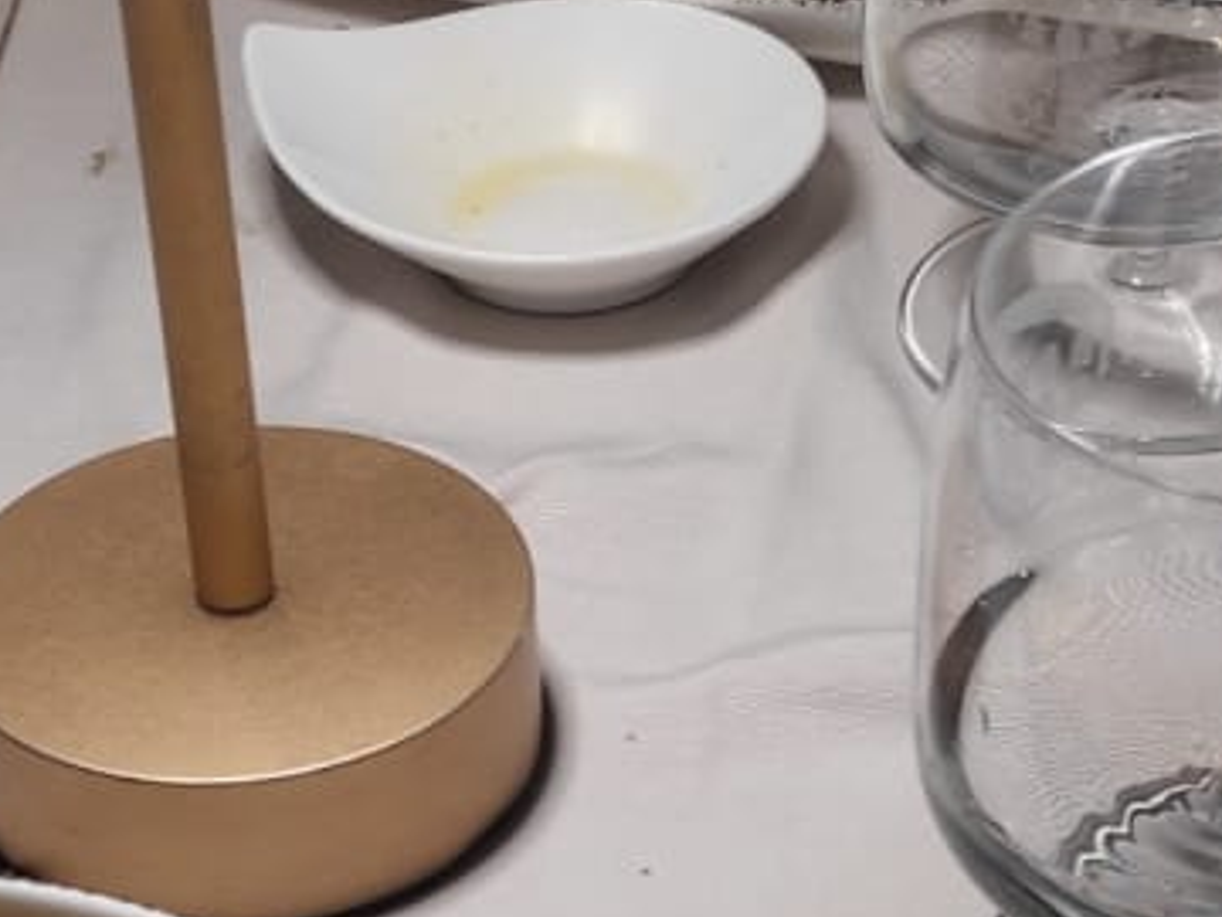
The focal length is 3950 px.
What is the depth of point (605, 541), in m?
0.592
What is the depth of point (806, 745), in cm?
55.1
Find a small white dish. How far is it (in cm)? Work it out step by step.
Location: (544, 137)
Edges: (259, 134), (819, 147)
Span in the image = sqrt((819 - 259)^2 + (147 - 134)^2) = 560 px
Real span: about 9.3 cm
Depth = focal length * real span / span in the image = 3950 * 9.3 / 560 = 65.6 cm
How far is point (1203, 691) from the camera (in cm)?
49.8
